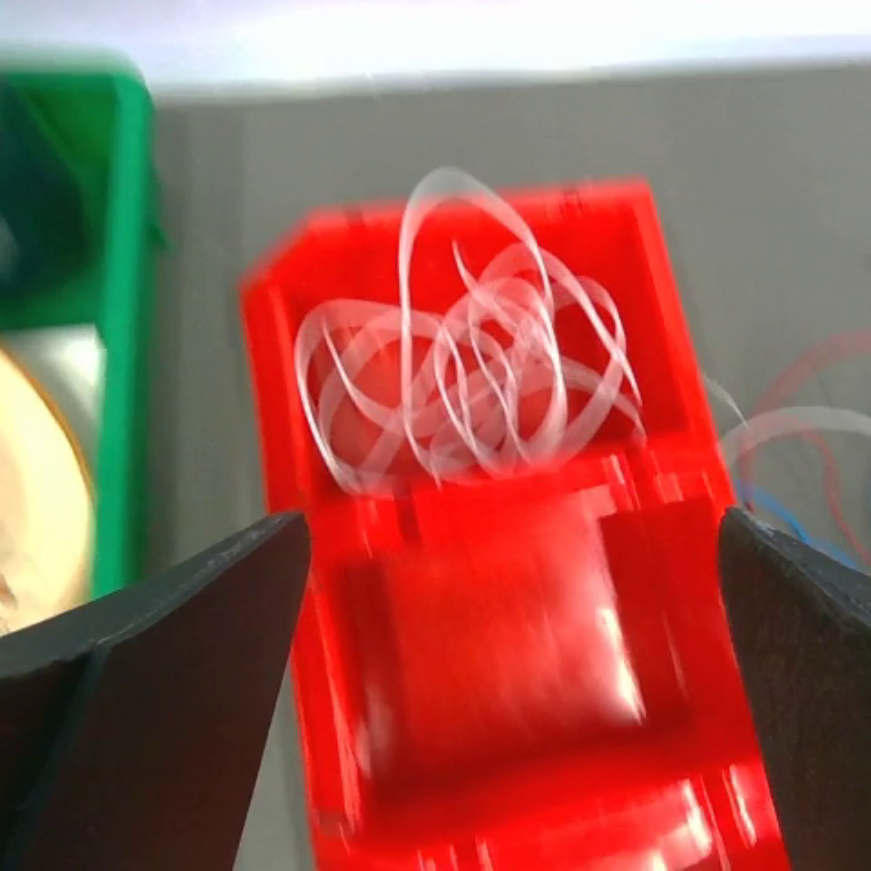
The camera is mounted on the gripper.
[INFO] the red divided bin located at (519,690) distance from fingertips: 19.4 centimetres
[INFO] the green tray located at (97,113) offset from fingertips along pointing direction: 23.3 centimetres
[INFO] the green tray left-right relation to gripper: left
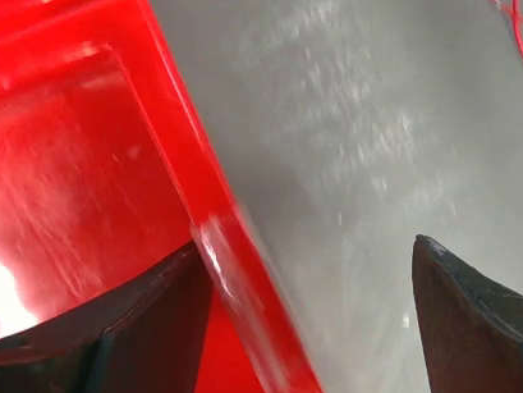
[INFO] the red divided bin located at (54,165) distance from fingertips: 9.1 centimetres
